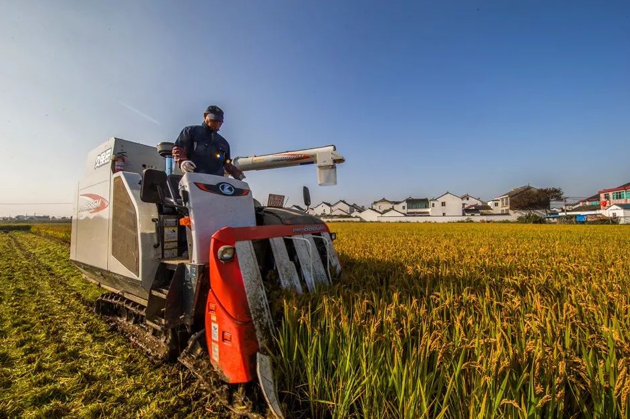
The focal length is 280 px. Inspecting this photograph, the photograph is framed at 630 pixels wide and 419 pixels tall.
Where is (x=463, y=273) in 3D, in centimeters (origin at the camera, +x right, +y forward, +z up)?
(206, 388, -90)

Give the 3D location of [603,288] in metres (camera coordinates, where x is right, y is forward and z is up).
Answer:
(3.28, 3.15, -0.90)

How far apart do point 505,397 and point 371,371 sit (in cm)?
74

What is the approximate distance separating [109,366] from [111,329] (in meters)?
1.16

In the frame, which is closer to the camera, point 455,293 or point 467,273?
point 455,293

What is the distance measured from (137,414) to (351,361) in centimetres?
180

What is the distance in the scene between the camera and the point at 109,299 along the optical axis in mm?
4209

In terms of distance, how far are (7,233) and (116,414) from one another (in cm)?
4026

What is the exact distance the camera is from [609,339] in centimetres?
168

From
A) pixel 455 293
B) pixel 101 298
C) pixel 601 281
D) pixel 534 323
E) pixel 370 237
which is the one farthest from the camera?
pixel 370 237

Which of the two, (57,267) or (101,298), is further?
(57,267)

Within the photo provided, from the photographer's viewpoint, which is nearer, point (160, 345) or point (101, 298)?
point (160, 345)

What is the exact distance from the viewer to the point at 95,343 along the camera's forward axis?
3.49 metres

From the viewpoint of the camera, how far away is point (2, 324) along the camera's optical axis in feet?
13.7

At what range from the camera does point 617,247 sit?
7651mm

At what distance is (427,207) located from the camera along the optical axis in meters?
76.5

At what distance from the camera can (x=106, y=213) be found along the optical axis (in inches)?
154

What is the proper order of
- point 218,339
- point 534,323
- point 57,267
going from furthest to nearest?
point 57,267
point 218,339
point 534,323

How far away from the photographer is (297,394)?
2.08 metres

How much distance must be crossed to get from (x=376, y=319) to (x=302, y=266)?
120 cm

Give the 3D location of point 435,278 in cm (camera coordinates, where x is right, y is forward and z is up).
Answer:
(161, 374, -93)

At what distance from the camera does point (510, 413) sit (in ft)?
4.60

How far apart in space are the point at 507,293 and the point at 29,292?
28.0 feet
